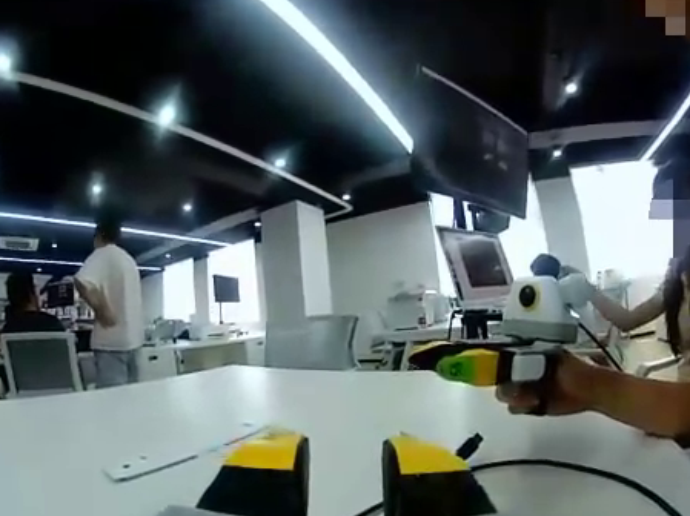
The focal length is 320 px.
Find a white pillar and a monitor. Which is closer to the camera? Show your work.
White pillar: at (292, 229), depth ≈ 435.0 cm
Monitor: at (225, 286), depth ≈ 373.2 cm
Compare the depths: 373.2 < 435.0
Closer: monitor
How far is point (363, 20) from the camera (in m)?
1.694
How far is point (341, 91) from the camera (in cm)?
255.1
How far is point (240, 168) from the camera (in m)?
3.614
